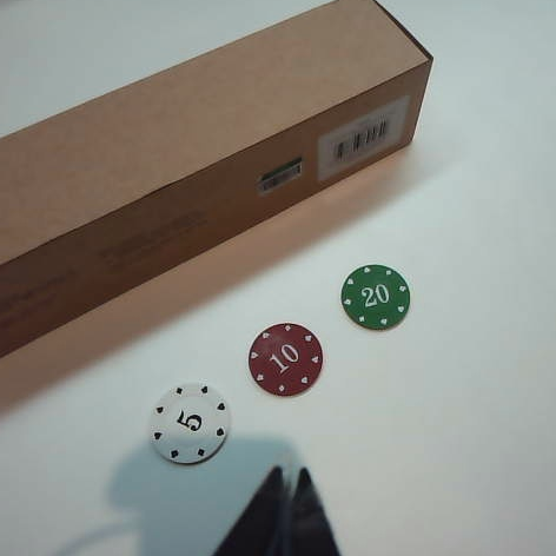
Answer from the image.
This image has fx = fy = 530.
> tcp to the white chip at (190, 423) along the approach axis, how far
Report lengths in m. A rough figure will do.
That'd be 0.13 m.
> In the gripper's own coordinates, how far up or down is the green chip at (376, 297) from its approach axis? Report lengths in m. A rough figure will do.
The gripper should go 0.08 m down.
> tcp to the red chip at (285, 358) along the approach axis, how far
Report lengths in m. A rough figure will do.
That'd be 0.16 m.
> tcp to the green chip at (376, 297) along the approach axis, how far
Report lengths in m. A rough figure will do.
That'd be 0.19 m.
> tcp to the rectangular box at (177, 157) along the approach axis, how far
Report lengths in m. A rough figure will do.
That'd be 0.18 m.
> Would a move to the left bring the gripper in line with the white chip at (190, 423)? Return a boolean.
True
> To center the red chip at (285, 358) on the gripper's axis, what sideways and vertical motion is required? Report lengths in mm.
It's 21 mm left and 96 mm down in the gripper's frame.
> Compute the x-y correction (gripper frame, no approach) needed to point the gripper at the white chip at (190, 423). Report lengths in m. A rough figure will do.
Shift 0.07 m left and 0.11 m down.
